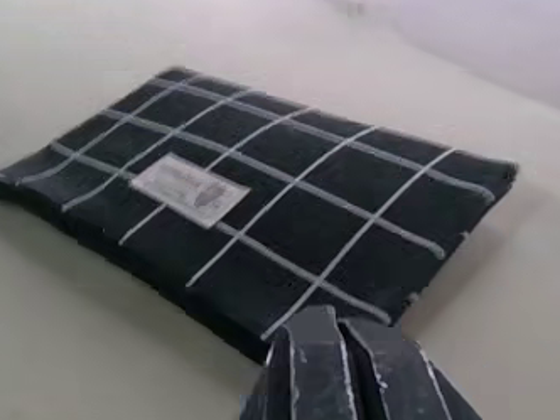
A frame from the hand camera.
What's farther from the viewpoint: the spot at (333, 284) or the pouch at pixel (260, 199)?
the pouch at pixel (260, 199)
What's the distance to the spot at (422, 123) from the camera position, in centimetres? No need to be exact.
29 cm
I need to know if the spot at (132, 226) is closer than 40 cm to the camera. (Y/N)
Y
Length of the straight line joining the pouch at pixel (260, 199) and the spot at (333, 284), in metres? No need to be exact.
0.05 m
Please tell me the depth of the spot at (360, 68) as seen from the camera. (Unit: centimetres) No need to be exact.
34 cm
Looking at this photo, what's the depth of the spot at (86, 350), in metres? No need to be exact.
0.23 m
